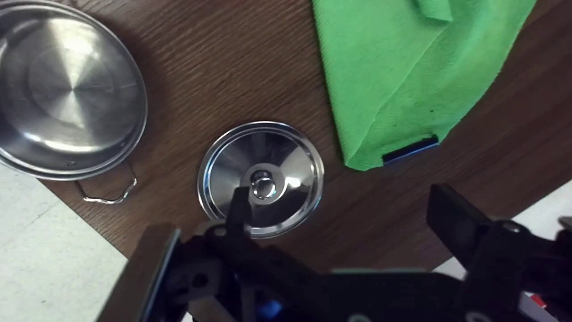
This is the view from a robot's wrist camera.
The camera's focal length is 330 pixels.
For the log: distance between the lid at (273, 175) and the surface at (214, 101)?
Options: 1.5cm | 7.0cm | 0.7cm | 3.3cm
7.0cm
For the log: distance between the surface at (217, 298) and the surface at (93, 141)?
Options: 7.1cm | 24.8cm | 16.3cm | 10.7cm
16.3cm
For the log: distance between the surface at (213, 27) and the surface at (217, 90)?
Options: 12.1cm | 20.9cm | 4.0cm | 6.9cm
4.0cm
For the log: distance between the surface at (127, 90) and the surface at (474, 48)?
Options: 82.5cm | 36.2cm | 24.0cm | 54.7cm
24.0cm
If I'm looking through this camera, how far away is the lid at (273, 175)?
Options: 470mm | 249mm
249mm
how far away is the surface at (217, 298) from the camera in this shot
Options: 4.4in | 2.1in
4.4in
